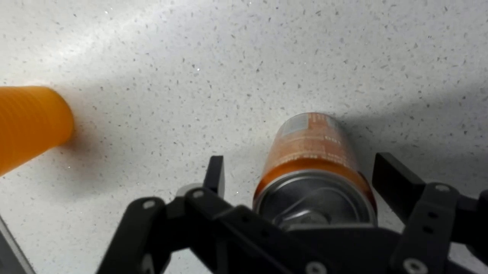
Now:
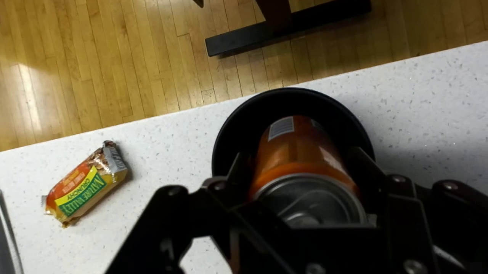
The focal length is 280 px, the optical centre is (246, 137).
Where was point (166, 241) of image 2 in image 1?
on the gripper
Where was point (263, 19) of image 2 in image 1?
out of view
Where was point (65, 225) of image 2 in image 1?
out of view
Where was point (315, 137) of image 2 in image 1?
moved
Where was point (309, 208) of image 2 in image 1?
moved
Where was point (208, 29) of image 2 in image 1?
out of view
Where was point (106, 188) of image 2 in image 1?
out of view
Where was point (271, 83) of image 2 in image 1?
out of view
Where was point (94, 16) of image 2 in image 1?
out of view
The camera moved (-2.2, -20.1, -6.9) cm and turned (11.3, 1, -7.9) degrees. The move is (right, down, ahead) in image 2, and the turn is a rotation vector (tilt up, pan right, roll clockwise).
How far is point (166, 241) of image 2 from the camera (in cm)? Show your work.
Same point in image 1: it moves with the camera, so can't triangulate
Estimated depth: about 9.0 cm
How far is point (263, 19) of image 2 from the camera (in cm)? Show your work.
Same point in image 1: out of view, so can't triangulate
Estimated depth: about 119.0 cm
